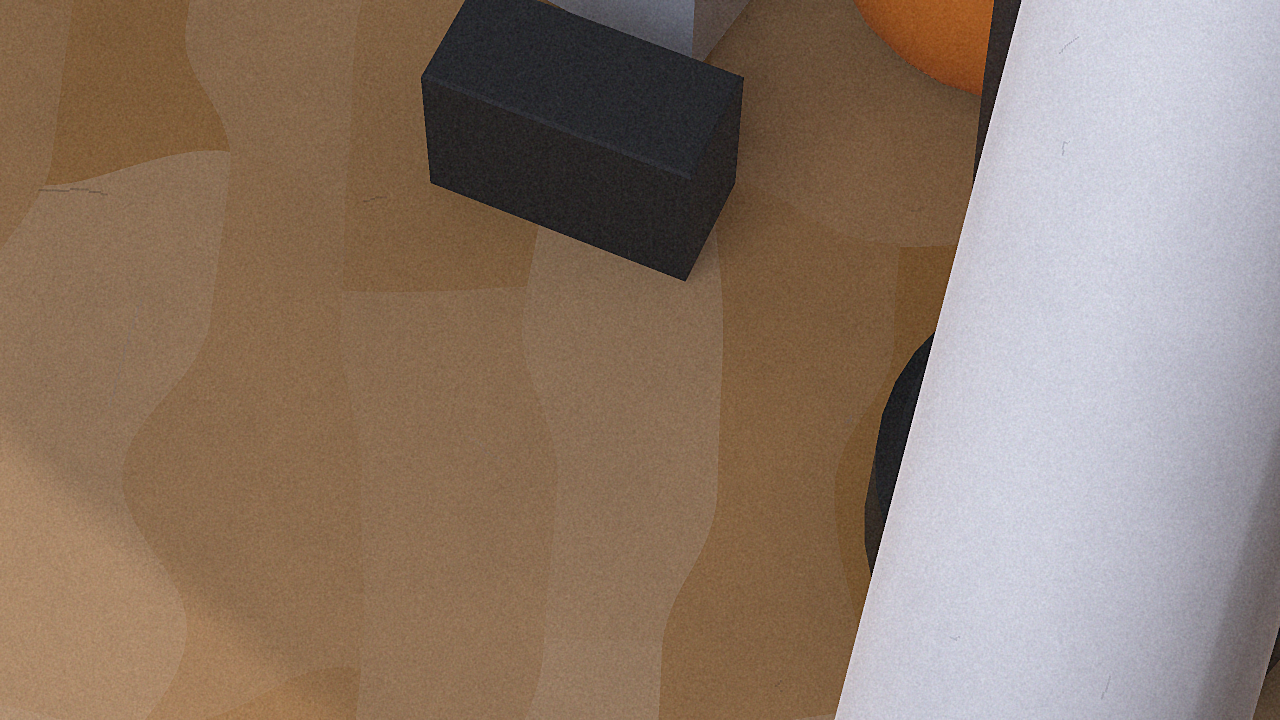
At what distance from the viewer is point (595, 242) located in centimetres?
63.0

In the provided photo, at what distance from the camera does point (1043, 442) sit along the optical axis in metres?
0.364

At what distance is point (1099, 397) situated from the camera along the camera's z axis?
360 millimetres

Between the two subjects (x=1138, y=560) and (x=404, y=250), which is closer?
(x=1138, y=560)

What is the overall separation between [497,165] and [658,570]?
0.310 ft

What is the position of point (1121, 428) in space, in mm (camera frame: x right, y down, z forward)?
(60, 8, 360)

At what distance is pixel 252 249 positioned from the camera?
63.1 cm

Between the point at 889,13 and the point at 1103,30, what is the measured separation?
0.862 feet

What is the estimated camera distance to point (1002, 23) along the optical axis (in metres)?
0.465

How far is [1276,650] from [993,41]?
153mm

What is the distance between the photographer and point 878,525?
57.4 cm

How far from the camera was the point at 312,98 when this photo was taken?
65.0 centimetres

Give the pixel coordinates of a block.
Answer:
(583, 130)

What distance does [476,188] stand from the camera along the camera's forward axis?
63.2cm

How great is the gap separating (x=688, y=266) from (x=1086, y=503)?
10.58 inches

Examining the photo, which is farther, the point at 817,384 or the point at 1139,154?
the point at 817,384

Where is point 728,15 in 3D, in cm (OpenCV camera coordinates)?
(2.0, -7.8, 65.4)
